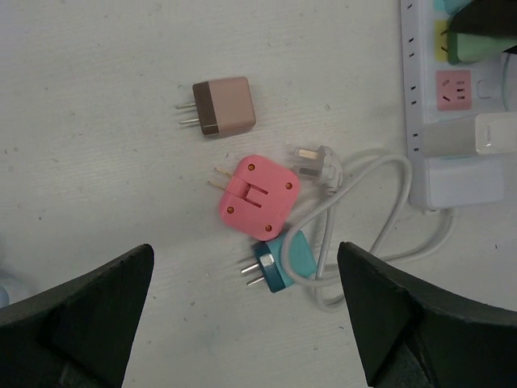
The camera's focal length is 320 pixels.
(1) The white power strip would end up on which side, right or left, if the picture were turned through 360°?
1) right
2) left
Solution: 1
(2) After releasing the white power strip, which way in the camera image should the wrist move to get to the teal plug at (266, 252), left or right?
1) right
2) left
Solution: 2
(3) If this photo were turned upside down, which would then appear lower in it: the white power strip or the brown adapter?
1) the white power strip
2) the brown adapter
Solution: 2
